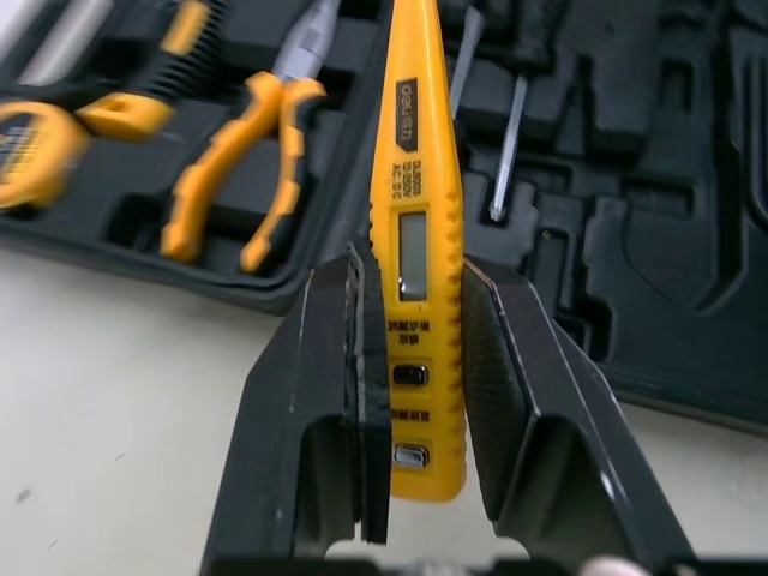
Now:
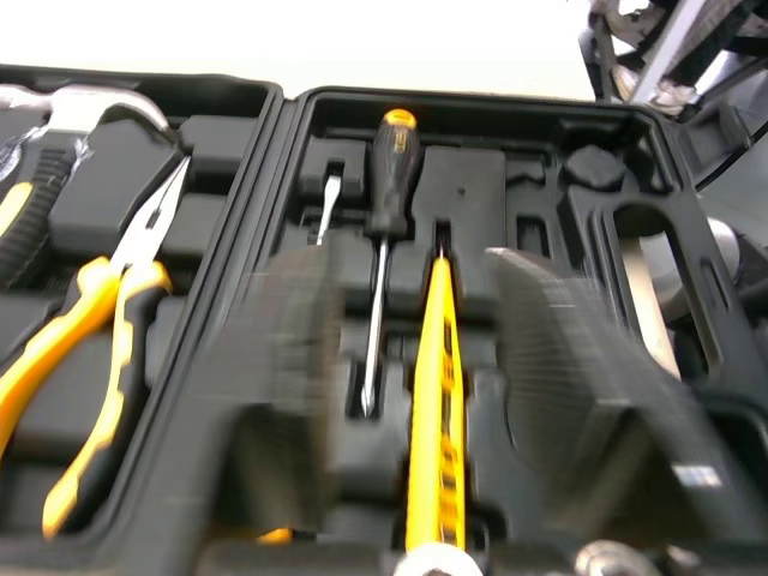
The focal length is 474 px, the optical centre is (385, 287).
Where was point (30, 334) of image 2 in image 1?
[212, 131]
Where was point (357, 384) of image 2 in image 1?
[488, 196]
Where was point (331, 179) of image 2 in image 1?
[471, 8]
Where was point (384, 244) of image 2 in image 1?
[522, 75]
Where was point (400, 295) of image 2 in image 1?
[535, 124]
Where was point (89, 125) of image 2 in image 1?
out of view
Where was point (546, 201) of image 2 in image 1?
[700, 45]
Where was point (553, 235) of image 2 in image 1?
[700, 84]
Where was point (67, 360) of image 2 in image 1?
[243, 156]
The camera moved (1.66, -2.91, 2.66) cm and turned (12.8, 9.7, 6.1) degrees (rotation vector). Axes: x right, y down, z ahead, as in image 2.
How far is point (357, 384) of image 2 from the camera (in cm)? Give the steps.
Same point in image 1: (488, 196)
Lens distortion: small
Without the rotation = (488, 196) rotated by (-12.8, -9.7, -6.1) degrees = (401, 298)
Disparity in y = 298 − 384 = -86 px
Pixels from centre = 298 − 287 = 11 px
Depth = (focal length × move down − pixels from centre × move ahead) / disparity = (474 × (-2.91) − 11 × 2.66) / (-86) = (-1379.34 − 29.26) / (-86) = -1408.6 / (-86) = 16.4 cm
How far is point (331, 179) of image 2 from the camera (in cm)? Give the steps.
Same point in image 1: (471, 8)
Lens distortion: small
Without the rotation = (471, 8) rotated by (-12.8, -9.7, -6.1) degrees = (364, 135)
Disparity in y = 135 − 179 = -44 px
Pixels from centre = 135 − 287 = -152 px
Depth = (focal length × move down − pixels from centre × move ahead) / disparity = (474 × (-2.91) − (-152) × 2.66) / (-44) = (-1379.34 − (-404.32)) / (-44) = -975.02 / (-44) = 22.2 cm
